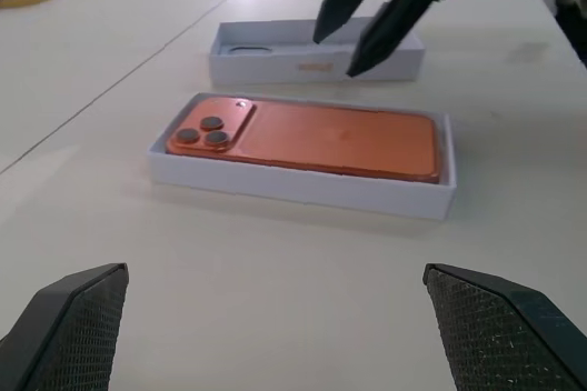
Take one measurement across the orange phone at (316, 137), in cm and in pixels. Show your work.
Real size ≈ 15.9 cm
Edges: (180, 124), (437, 150)
Size in the image = sqrt((437 - 180)^2 + (150 - 124)^2) = 258 px
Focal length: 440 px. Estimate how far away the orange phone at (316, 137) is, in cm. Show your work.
Depth = focal length * real size / size in the image = 440 * 15.9 / 258 = 27.1 cm
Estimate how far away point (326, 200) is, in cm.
25.6
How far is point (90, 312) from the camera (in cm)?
7.9
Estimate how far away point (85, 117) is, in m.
0.366
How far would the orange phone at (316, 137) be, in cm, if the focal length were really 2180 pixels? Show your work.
Depth = focal length * real size / size in the image = 2180 * 15.9 / 258 = 134.3 cm
